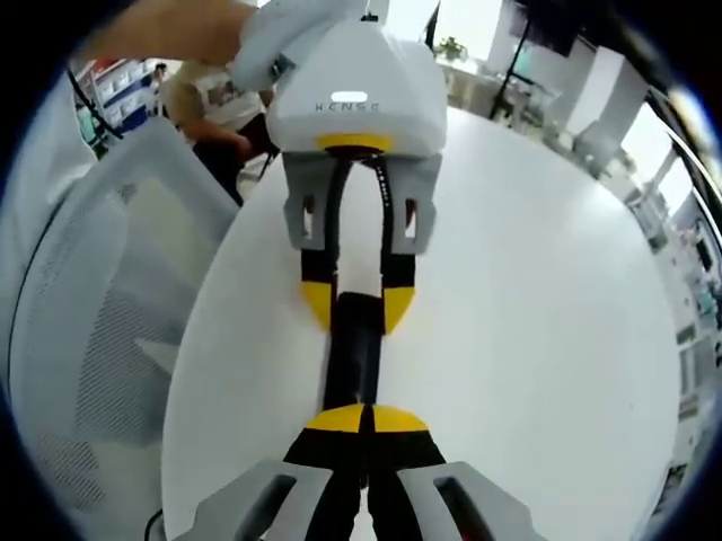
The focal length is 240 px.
Q1. I'm wondering how far the spot at <249, 236> is from the spot at <183, 347>. [mm]
A1. Best guess: 130mm.

Q2. Work out how far the spot at <534, 147> is from the camera's viewpoint. [mm]
A2. 416mm.

Q3. If I drew a straight line from the spot at <288, 154> to the spot at <460, 342>, how long would it be in mm?
A3. Roughly 189mm in a straight line.

Q4. Need the farther of the spot at <504, 393> and the spot at <249, 236> from the camera.
A4. The spot at <249, 236> is further away.

Q5. For the spot at <460, 342> and the spot at <288, 154>, which is farther from the camera?
A5. The spot at <460, 342> is deeper.

